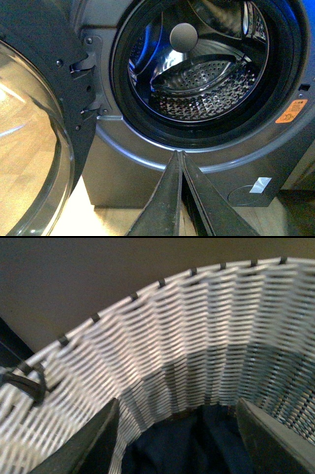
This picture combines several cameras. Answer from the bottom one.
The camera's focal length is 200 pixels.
Query: Give me the direct distance from the surface at <196, 425> to the white woven basket near <197, 336>.
Result: 7.6 in
Query: what is distance between the surface at <45, 446> and the surface at <240, 345>
Result: 10.6 in
Query: Guess how far the white woven basket near <197, 336> is from the lens.
Result: 10.6 in
Query: How much distance separates the camera from the surface at <239, 250>?
Result: 8.0 in
Query: Can you measure the surface at <221, 268> to the surface at <252, 286>?
Result: 1.8 in
